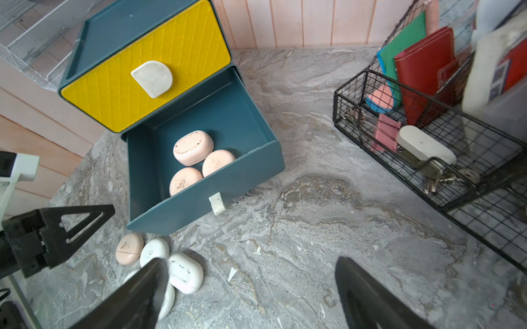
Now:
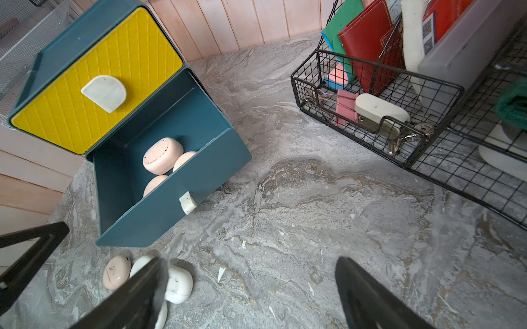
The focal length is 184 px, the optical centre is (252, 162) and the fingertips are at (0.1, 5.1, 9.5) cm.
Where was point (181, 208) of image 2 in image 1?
[210, 208]
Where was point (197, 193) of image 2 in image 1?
[226, 194]
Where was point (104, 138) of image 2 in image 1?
[141, 121]
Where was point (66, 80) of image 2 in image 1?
[119, 60]
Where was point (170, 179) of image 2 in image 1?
[207, 180]
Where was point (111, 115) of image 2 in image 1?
[153, 100]
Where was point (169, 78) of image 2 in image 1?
[214, 73]
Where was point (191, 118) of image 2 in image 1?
[225, 113]
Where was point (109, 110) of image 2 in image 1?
[153, 96]
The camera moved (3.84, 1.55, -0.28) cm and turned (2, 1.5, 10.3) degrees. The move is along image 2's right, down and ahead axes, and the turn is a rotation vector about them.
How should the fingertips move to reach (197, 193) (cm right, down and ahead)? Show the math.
In image 1: (226, 194)
Lens distortion: small
Corrected for the turn = (226, 194) rotated by (-2, -1.5, -10.3) degrees = (228, 205)
Shift in x = 228 - 197 = 31 px
Pixels from centre = 228 - 252 = -24 px
Depth = (focal length × move right - pixels from centre × move ahead) / shift = (184 × 3.84 - (-24) × (-0.28)) / 31 = (706.56 - 6.72) / 31 = 699.84 / 31 = 22.6 cm
Right of the camera ≈ -6.8 cm
Down from the camera ≈ 3.6 cm
Offset = (right, down, depth) - fingertips = (-6.8, 3.6, 22.6) - (0.1, 5.1, 9.5) = (-6.9, -1.5, 13.1) cm
Between the fingers? no
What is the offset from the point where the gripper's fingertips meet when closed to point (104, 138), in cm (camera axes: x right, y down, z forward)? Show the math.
In image 1: (141, 121)
Lens distortion: small
Corrected for the turn = (141, 121) rotated by (-2, -1.5, -10.3) degrees = (130, 148)
Shift in x = 130 - 104 = 26 px
Pixels from centre = 130 - 252 = -122 px
Depth = (focal length × move right - pixels from centre × move ahead) / shift = (184 × 3.84 - (-122) × (-0.28)) / 26 = (706.56 - 34.16) / 26 = 672.4 / 26 = 25.9 cm
Right of the camera ≈ -20.9 cm
Down from the camera ≈ -3.1 cm
Offset = (right, down, depth) - fingertips = (-20.9, -3.1, 25.9) - (0.1, 5.1, 9.5) = (-21.0, -8.2, 16.4) cm
Between the fingers? no
